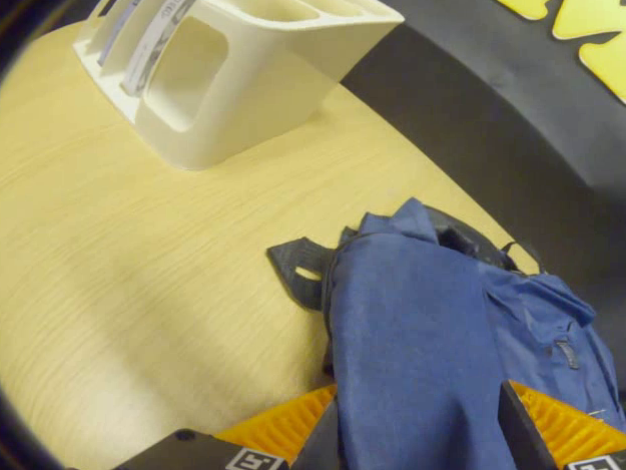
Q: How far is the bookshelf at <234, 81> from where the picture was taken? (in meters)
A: 0.196 meters
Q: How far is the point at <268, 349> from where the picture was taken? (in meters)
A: 0.195 meters
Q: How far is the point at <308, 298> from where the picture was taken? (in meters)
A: 0.228 meters
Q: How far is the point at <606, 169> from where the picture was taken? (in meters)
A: 0.379 meters
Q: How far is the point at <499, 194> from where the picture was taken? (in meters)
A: 0.527 meters
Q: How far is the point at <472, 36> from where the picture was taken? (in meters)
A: 0.441 meters
